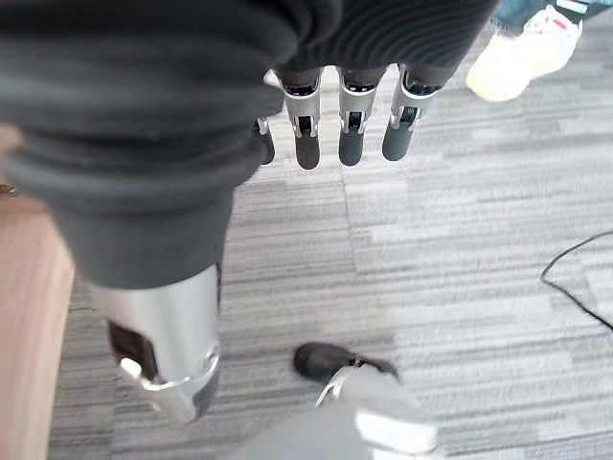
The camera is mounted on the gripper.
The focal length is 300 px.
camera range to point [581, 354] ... 51.4 centimeters
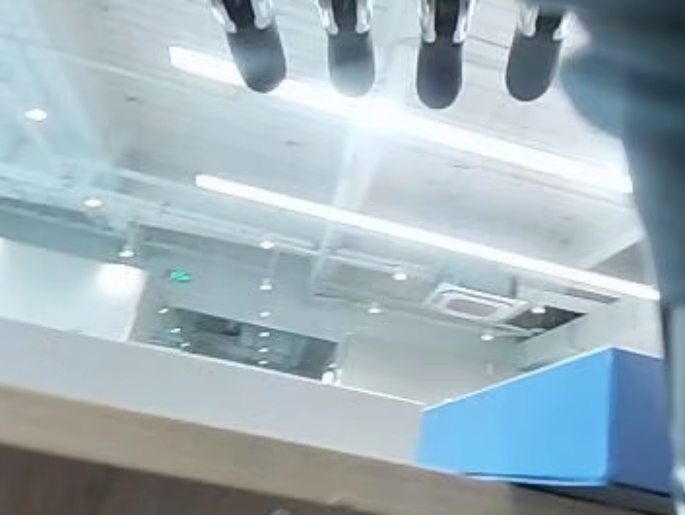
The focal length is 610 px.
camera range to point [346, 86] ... 22.3 centimeters
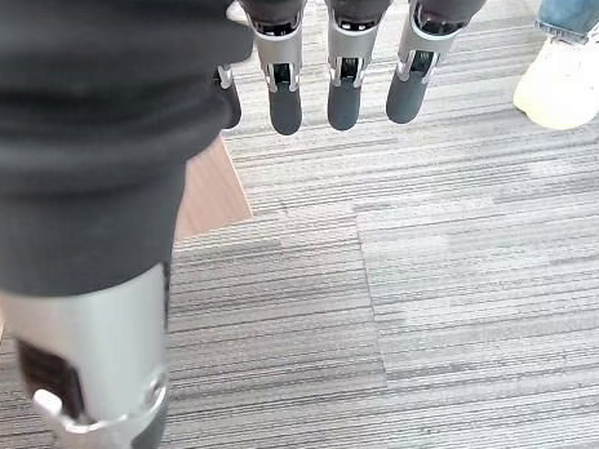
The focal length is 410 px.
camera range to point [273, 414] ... 51.9 centimeters
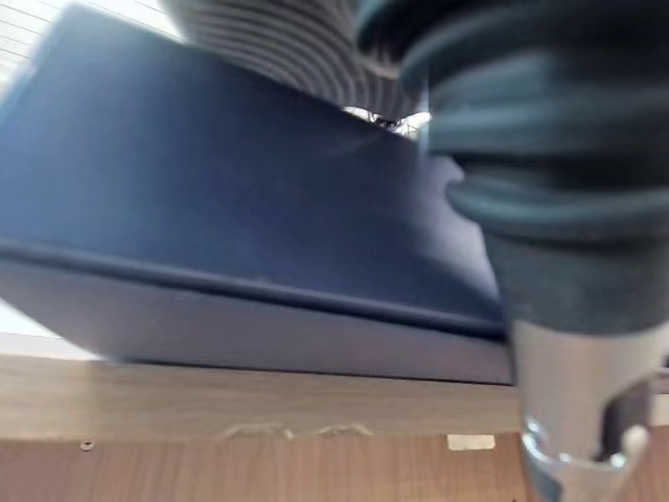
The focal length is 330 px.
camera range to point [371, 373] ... 10.7 centimeters
